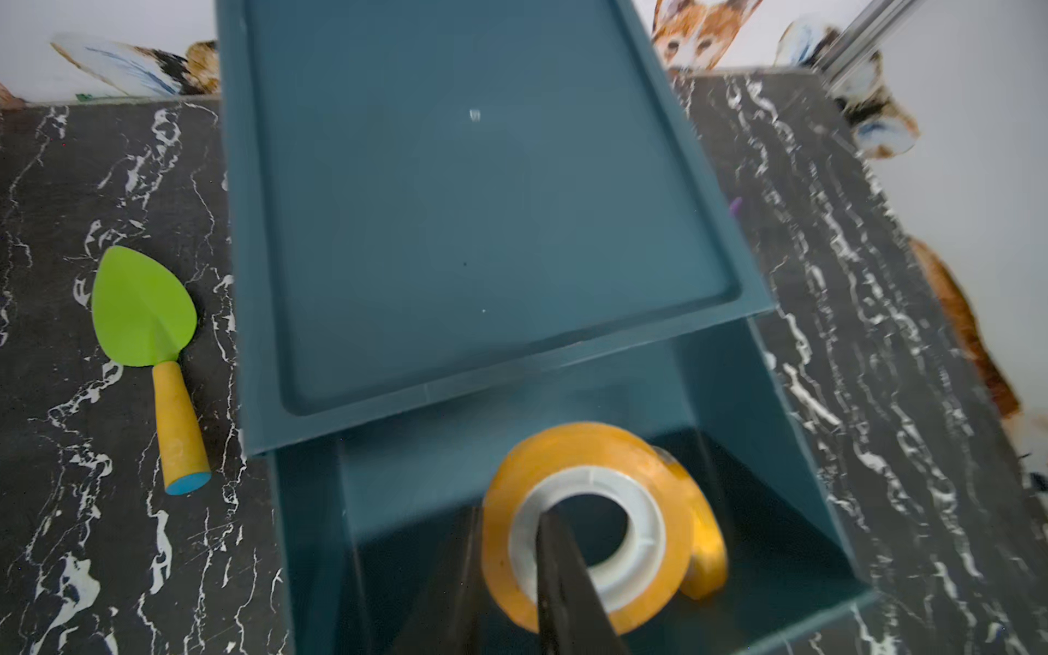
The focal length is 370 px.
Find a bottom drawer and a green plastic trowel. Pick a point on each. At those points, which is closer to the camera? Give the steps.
Bottom drawer: at (700, 410), depth ≈ 19.4 cm
Green plastic trowel: at (143, 312), depth ≈ 31.3 cm
Comparison: 19.4 < 31.3
Answer: bottom drawer
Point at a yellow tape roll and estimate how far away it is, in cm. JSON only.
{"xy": [580, 458], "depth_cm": 9.4}
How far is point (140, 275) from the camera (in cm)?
31.5
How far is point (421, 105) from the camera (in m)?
0.147
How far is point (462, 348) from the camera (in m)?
0.121
